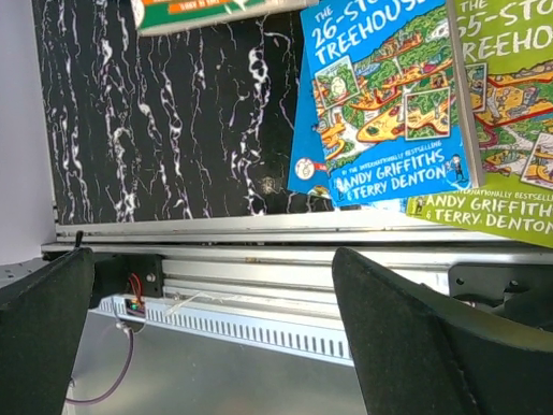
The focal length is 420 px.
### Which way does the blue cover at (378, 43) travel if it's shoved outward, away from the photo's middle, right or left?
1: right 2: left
1

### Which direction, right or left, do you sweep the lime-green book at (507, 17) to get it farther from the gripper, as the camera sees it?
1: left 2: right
2

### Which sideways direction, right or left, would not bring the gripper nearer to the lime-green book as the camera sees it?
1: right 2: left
2

